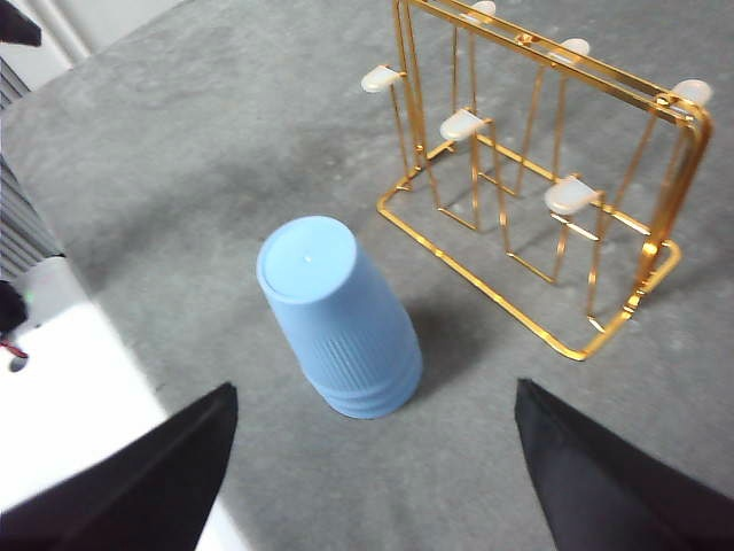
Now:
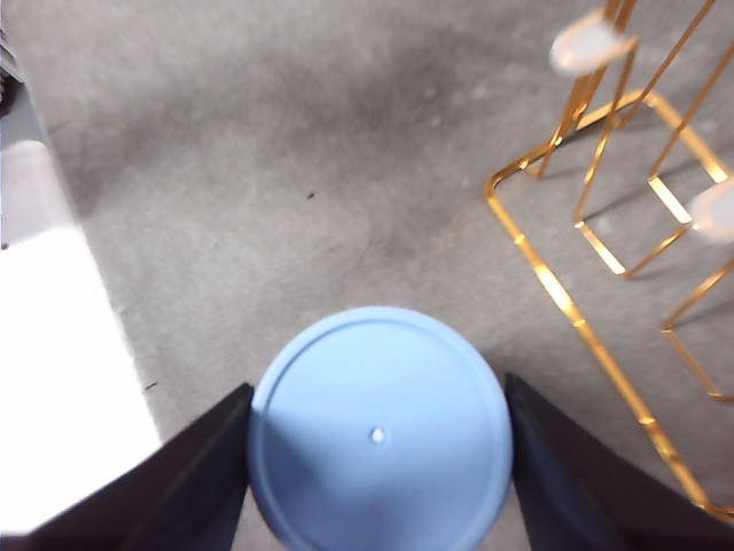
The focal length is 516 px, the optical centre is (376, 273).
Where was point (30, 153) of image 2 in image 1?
[52, 263]
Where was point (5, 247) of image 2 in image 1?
[37, 326]
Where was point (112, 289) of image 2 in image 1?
[123, 333]
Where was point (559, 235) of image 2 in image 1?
[431, 221]
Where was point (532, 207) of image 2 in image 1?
[411, 209]
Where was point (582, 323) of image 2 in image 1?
[458, 266]
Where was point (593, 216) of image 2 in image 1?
[450, 205]
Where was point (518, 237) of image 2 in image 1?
[405, 227]
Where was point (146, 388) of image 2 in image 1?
[156, 390]
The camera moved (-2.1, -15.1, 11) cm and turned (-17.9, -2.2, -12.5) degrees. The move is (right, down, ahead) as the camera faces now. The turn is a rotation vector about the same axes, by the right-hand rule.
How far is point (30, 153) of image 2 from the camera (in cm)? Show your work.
In image 1: (52, 263)
Lens distortion: small
Without the rotation = (52, 263) rotated by (17.9, 2.2, 12.5) degrees = (83, 25)
Parallax in y = 25 − 153 = -128 px
Pixels from centre = 25 − 273 = -248 px
Depth = (focal length × move down − pixels from centre × move ahead) ÷ parallax = (516 × (-15.1) − (-248) × 11) ÷ (-128) = (-7791.6 − (-2728)) ÷ (-128) = -5063.6 ÷ (-128) = 39.6 cm
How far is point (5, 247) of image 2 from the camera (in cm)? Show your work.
In image 1: (37, 326)
Lens distortion: small
Without the rotation = (37, 326) rotated by (17.9, 2.2, 12.5) degrees = (66, 90)
Parallax in y = 90 − 247 = -157 px
Pixels from centre = 90 − 273 = -183 px
Depth = (focal length × move down − pixels from centre × move ahead) ÷ parallax = (516 × (-15.1) − (-183) × 11) ÷ (-157) = (-7791.6 − (-2013)) ÷ (-157) = -5778.6 ÷ (-157) = 36.8 cm
